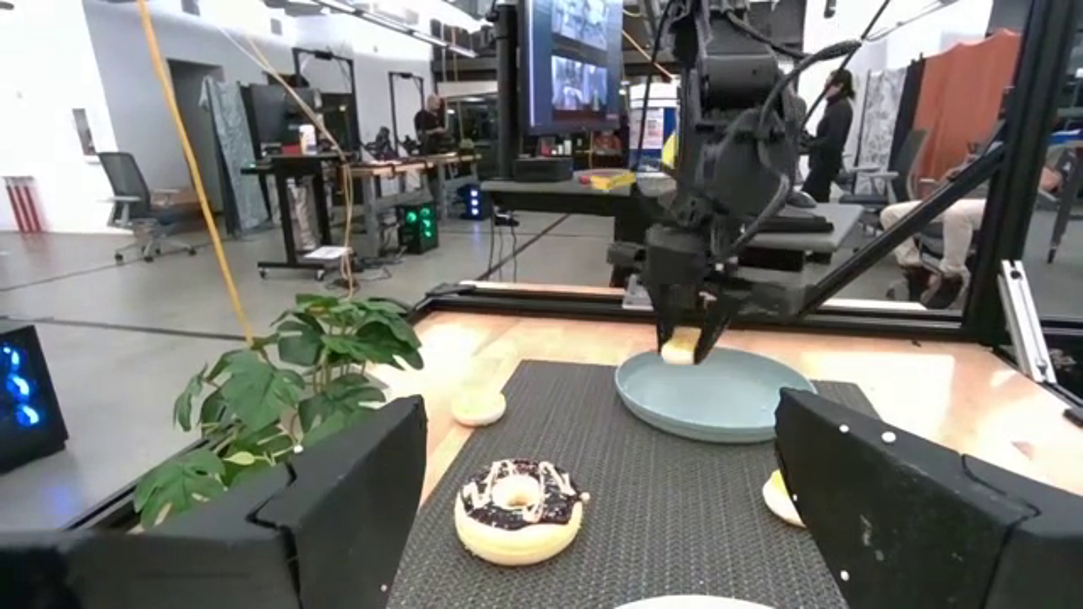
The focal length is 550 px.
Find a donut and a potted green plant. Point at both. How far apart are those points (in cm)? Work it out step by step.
Donut: at (520, 499), depth ~ 35.3 cm
Potted green plant: at (288, 389), depth ~ 36.0 cm
Offset across the image ~ 16.9 cm
Depth offset = 36.0 - 35.3 = 0.7 cm
Total distance = sqrt(offset across the image**2 + depth offset**2) = sqrt(16.9**2 + 0.7**2) = 16.9 cm
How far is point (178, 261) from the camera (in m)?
4.872
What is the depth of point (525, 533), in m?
0.329
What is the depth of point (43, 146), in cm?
478.0
